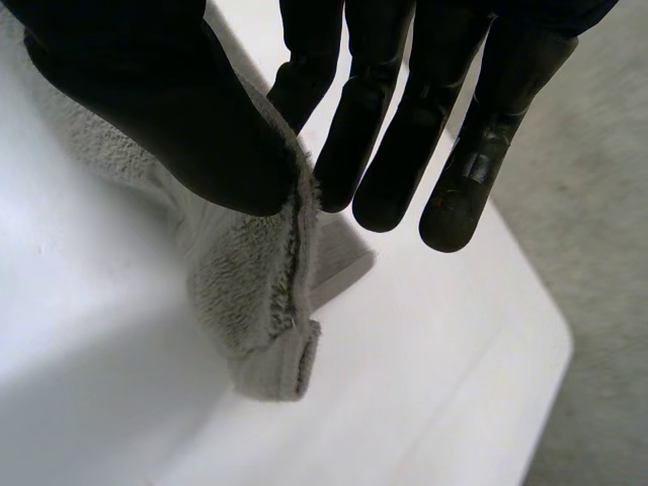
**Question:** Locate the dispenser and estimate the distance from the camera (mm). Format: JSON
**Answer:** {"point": null, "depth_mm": null}

**Question:** Check whether the distance from the camera to the spot at (587, 207) is below 1500mm. Format: JSON
**Answer:** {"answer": true}

**Question:** How far into the scene is the white desk located at (425, 385), counting from the camera? Use mm. Format: JSON
**Answer:** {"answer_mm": 450}

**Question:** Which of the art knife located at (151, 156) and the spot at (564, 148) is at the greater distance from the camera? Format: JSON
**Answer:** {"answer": null}

**Question:** how far apart the spot at (534, 378) and the spot at (596, 138)
Use mm. Format: JSON
**Answer:** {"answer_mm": 359}

